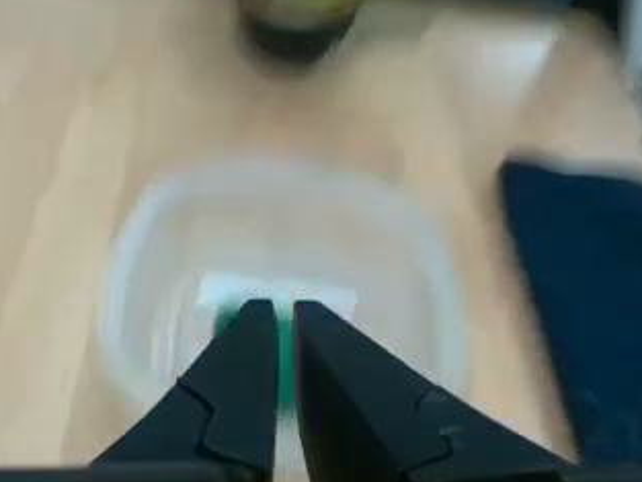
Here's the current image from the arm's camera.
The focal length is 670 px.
For the point at <300, 11> versus the tupperware near <390, 263>, closer to the camera is the tupperware near <390, 263>.
In this image, the depth of the point at <335, 9> is roughly fifty centimetres.
The depth gap between the point at <552, 310> and the farther point at <308, 140> is nine centimetres.
